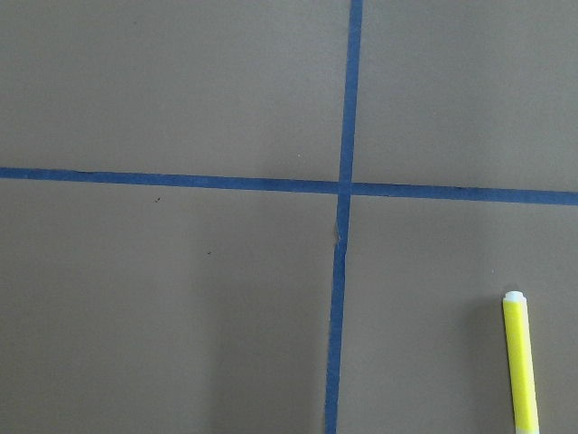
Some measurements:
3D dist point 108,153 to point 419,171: 269 mm
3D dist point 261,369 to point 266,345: 20 mm
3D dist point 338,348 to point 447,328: 86 mm
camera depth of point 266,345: 342 mm
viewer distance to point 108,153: 373 mm
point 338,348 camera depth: 334 mm
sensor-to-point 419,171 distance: 335 mm
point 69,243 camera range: 373 mm
